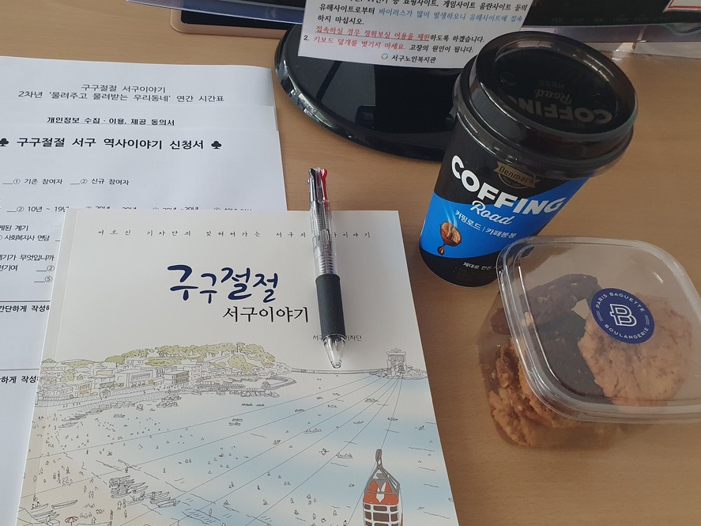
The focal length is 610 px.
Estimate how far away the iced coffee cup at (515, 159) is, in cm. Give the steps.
Endpoints: (422, 260), (620, 67)
True size: about 14.8 cm
Size in pixels = sqrt((620 - 422)^2 + (260 - 67)^2) = 277 px
Distance from the camera = focal length * true size / size in pixels = 610 * 14.8 / 277 = 32.6 cm
